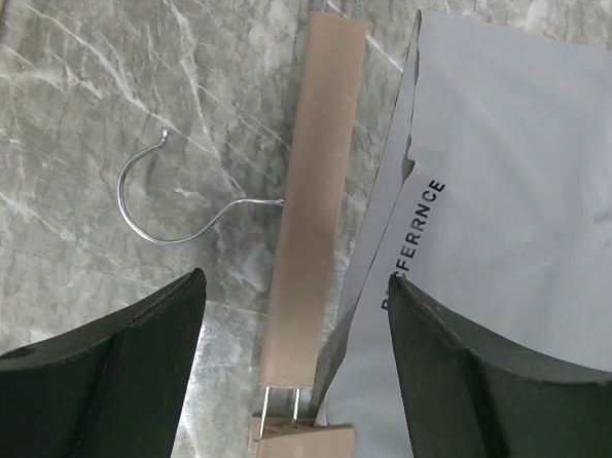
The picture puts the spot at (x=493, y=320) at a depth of 23.2 cm.
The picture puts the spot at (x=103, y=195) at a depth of 20.8 cm.
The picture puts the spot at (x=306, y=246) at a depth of 20.6 cm.
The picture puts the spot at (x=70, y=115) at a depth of 20.5 cm.
